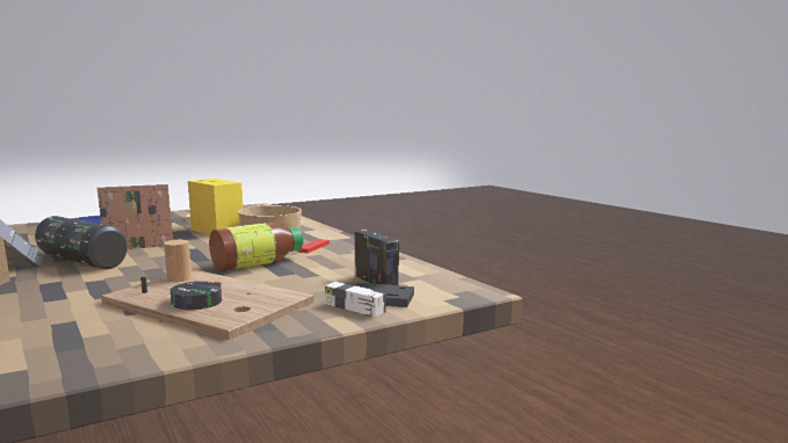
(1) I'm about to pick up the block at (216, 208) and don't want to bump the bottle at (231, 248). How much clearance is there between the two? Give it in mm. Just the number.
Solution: 156
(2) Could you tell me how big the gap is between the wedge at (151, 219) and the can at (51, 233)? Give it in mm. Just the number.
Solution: 21
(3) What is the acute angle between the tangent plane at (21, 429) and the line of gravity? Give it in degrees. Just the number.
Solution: 0
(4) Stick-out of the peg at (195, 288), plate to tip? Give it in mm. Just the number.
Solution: 14
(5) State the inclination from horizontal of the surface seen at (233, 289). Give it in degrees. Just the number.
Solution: 0
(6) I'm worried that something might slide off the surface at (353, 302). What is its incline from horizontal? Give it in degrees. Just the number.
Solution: 90
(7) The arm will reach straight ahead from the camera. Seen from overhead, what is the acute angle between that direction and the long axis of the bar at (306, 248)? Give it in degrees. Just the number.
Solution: 22
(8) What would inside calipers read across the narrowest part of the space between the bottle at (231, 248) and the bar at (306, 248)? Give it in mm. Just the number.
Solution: 23
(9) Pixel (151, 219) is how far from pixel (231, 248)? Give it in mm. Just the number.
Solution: 198
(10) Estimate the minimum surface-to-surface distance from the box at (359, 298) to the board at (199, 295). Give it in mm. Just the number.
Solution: 13
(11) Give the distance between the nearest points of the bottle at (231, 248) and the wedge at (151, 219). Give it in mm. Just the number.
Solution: 139
